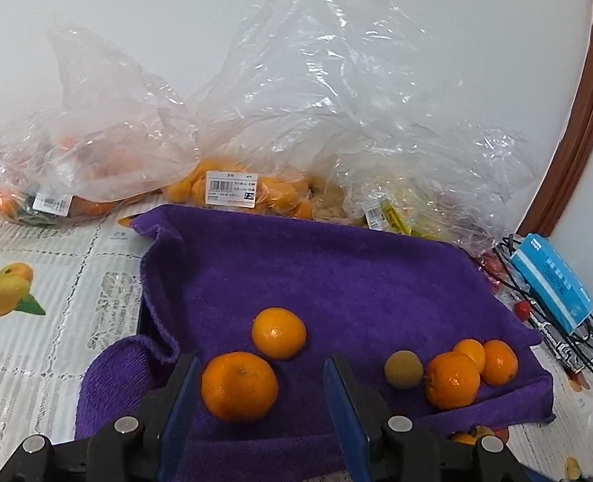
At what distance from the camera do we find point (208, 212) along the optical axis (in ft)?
0.89

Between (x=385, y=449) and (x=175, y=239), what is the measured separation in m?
0.20

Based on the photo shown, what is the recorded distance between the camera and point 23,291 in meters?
0.18

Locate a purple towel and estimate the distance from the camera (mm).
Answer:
(320, 279), 290 mm

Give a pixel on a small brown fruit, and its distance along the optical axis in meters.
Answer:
(403, 369), 0.201 meters

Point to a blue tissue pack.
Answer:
(551, 280)

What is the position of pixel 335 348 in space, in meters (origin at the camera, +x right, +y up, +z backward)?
(0.029, -0.077, -0.225)

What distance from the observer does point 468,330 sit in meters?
0.28

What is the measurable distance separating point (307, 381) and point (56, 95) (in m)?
0.45

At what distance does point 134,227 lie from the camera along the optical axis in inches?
9.15

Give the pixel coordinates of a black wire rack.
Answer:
(583, 335)

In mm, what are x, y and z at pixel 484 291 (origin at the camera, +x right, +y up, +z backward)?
(205, -48, -305)

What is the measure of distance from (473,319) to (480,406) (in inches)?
5.52

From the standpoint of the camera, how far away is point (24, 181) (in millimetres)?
215

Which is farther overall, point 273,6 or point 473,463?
point 273,6

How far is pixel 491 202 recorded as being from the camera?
32.0cm

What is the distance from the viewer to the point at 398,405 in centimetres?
19.4

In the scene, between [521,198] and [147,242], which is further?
[521,198]

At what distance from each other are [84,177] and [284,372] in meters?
0.23

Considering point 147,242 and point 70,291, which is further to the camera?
point 147,242

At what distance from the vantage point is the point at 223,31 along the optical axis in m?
0.33

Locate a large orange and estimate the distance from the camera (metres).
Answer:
(239, 387), 0.147 metres
